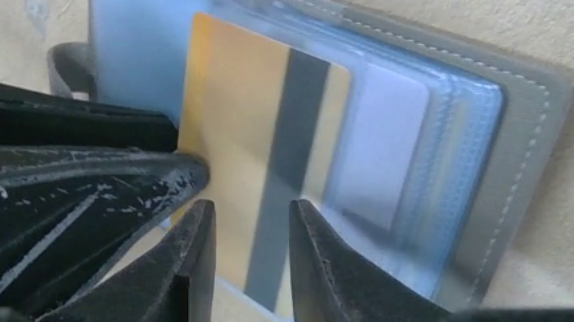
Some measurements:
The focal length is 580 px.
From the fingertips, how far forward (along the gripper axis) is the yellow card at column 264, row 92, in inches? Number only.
1.4
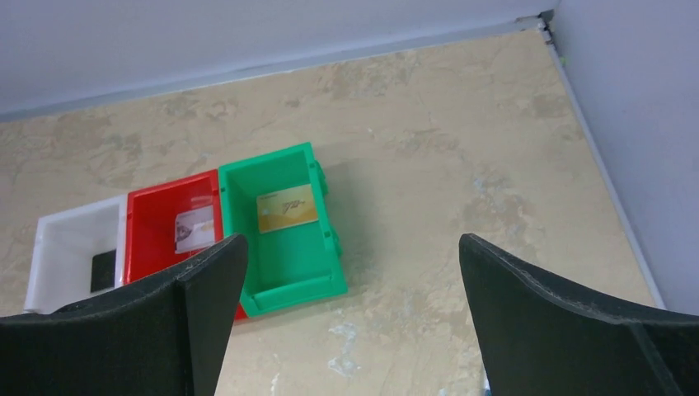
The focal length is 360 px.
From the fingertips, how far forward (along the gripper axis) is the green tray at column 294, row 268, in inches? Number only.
5.5
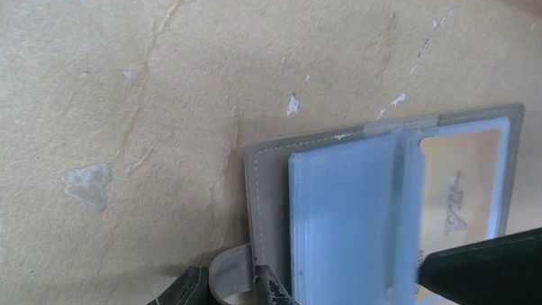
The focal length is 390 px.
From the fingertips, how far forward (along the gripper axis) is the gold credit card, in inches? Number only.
2.1
